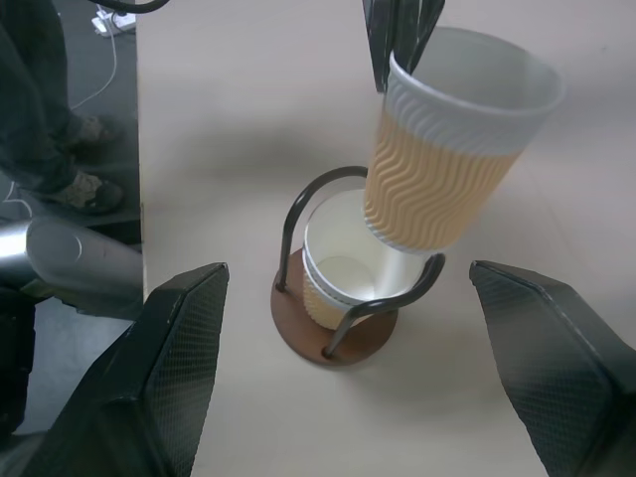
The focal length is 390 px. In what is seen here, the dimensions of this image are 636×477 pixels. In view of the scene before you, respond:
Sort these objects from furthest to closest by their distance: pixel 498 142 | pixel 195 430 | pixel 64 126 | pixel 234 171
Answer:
pixel 64 126, pixel 234 171, pixel 498 142, pixel 195 430

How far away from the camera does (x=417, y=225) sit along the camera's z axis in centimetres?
17.5

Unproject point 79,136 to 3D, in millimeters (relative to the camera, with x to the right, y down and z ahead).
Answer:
(-648, -283, 1076)

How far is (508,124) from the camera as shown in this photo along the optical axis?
0.432 ft

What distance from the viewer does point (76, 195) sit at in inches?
40.74

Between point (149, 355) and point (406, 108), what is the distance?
0.384ft

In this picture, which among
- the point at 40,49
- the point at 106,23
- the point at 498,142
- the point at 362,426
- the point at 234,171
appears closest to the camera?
the point at 498,142

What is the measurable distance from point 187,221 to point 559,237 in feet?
1.161

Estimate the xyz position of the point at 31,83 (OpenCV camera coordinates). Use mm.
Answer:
(-575, -317, 791)

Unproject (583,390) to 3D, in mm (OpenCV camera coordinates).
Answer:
(44, 24, 62)

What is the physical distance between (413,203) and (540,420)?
106mm

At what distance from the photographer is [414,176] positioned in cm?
15.7

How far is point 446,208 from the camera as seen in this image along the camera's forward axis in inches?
6.49

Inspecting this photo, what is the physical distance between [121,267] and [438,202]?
16.78 inches

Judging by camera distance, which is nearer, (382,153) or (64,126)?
(382,153)

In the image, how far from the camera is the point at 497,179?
158mm

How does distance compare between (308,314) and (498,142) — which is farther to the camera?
(308,314)

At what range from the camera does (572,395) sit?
65 mm

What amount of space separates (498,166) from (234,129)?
29.4 cm

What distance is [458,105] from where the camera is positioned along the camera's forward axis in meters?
0.128

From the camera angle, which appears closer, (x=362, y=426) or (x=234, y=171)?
(x=362, y=426)

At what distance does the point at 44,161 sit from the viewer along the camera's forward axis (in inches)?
35.61

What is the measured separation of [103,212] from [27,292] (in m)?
0.738
